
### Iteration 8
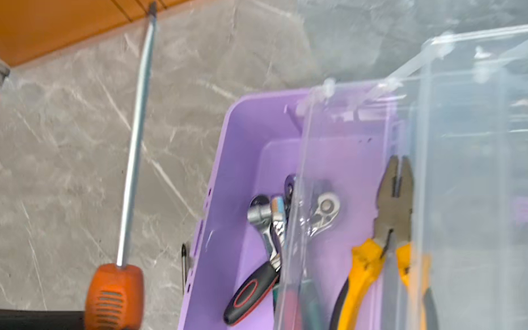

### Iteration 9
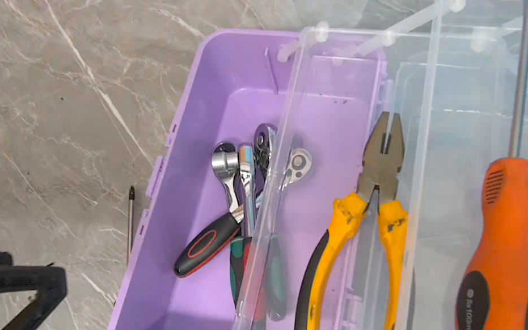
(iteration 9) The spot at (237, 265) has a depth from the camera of 0.31 m.
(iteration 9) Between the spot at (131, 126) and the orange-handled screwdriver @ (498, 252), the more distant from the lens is the spot at (131, 126).

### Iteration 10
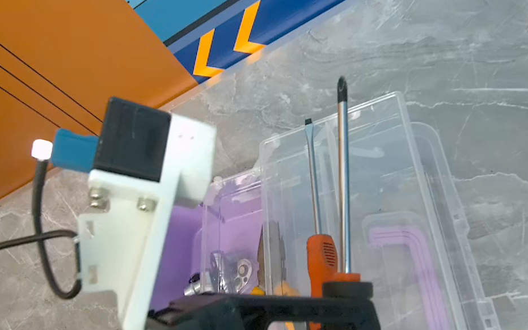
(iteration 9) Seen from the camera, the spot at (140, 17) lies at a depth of 0.47 m.

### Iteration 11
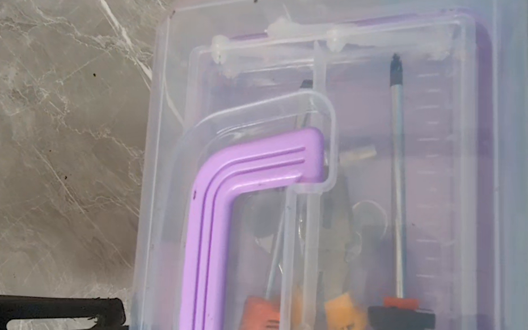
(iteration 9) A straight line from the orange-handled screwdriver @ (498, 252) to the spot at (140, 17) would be 0.44 m long.

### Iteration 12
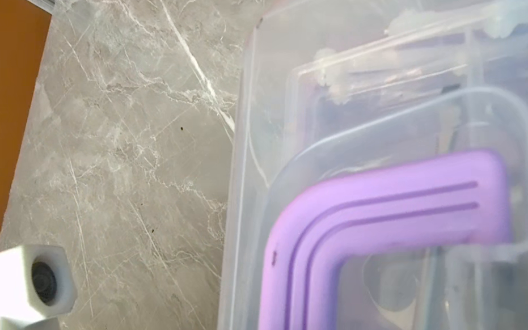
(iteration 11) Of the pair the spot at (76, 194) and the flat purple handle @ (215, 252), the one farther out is the spot at (76, 194).
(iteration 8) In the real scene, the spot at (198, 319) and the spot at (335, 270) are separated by 0.13 m, point to point.
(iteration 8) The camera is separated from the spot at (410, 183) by 0.25 m.
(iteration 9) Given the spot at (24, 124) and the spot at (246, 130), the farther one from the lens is the spot at (24, 124).
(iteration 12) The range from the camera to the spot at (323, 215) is 0.09 m.
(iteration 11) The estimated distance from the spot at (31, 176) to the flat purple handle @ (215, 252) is 0.29 m.
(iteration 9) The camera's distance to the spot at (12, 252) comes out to 0.38 m.
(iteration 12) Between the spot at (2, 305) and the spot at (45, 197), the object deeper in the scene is the spot at (45, 197).
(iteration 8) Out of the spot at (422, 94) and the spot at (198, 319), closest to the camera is the spot at (422, 94).
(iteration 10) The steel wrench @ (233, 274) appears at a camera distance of 0.43 m.
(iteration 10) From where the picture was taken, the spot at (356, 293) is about 0.18 m away.
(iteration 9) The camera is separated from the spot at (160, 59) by 0.44 m.
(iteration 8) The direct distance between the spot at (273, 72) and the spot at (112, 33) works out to 0.34 m.
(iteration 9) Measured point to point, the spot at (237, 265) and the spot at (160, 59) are 0.25 m apart.
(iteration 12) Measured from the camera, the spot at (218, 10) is 0.36 m away.
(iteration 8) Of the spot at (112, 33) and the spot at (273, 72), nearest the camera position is the spot at (273, 72).
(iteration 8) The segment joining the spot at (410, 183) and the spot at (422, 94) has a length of 0.05 m.
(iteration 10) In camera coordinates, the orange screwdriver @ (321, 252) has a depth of 0.27 m.
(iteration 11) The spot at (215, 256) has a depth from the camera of 0.14 m.
